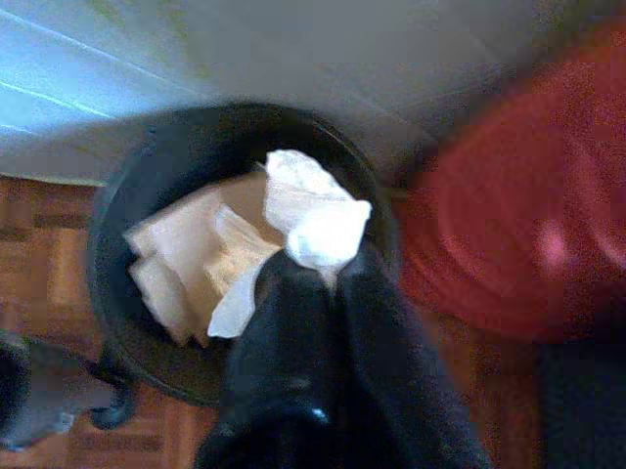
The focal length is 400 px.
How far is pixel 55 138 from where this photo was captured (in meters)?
0.462

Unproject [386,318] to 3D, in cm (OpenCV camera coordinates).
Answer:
(1.2, 1.4, 6.3)

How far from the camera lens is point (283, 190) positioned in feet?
0.303

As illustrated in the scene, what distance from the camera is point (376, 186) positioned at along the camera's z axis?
379 mm

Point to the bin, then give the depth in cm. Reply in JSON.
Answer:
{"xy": [136, 186], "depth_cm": 39.7}

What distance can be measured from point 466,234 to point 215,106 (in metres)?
0.264

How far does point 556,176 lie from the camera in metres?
0.237

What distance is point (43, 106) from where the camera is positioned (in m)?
0.394

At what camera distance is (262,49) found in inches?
11.79

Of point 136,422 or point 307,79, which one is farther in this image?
point 136,422

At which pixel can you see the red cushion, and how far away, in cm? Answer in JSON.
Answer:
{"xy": [528, 206], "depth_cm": 27.3}

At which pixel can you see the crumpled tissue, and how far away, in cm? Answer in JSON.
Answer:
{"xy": [319, 219], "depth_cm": 7.8}

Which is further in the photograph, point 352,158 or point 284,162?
point 352,158

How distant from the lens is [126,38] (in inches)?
11.37

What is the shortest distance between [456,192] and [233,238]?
263 mm

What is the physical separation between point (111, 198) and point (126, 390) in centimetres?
35.6

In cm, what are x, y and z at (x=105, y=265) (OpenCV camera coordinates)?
(-19.4, 3.0, 37.2)

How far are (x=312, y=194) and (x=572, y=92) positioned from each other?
19.8 cm

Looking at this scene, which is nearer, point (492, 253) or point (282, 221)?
point (282, 221)

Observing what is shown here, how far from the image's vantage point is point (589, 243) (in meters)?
0.260
